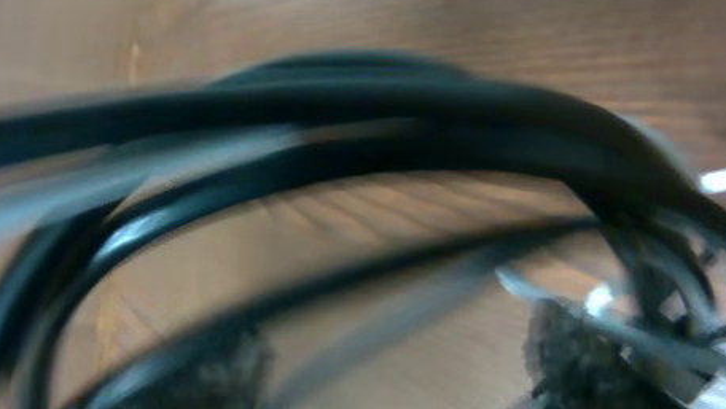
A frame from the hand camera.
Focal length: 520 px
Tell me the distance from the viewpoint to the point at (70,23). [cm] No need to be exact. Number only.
80
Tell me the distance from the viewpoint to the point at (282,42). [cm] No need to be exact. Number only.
47
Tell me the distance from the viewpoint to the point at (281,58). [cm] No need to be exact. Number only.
47
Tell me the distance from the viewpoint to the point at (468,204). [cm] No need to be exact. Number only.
29
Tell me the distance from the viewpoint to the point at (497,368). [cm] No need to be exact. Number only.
27
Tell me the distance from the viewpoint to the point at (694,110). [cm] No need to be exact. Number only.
20
